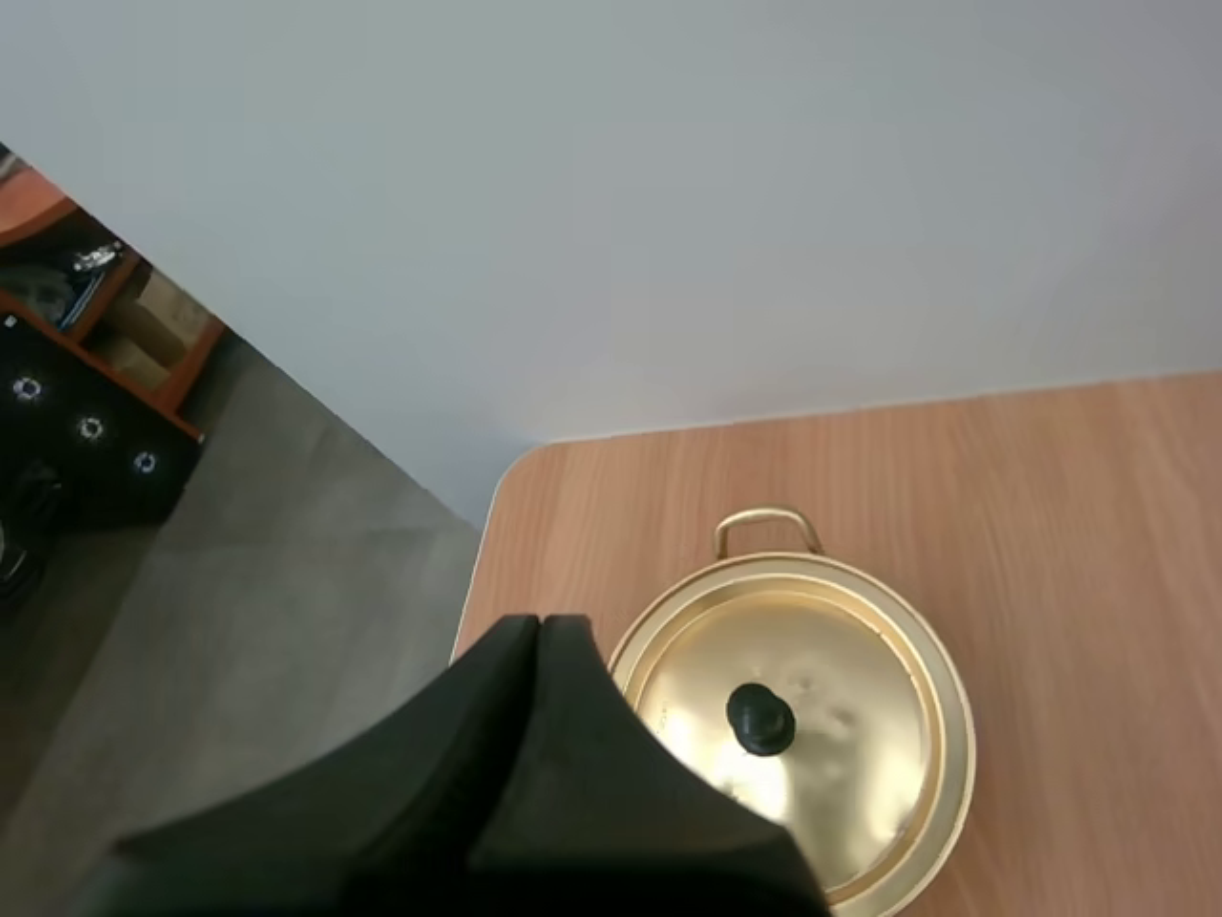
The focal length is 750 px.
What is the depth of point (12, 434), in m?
1.71
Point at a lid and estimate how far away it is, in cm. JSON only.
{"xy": [850, 660], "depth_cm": 33.9}
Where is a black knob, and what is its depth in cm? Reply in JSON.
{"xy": [762, 717], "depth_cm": 31.0}
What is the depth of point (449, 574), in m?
1.47
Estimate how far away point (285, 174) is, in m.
0.38
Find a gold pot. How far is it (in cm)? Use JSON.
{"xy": [959, 734], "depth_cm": 30.4}
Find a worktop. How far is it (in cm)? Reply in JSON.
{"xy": [1070, 518], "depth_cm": 40.5}
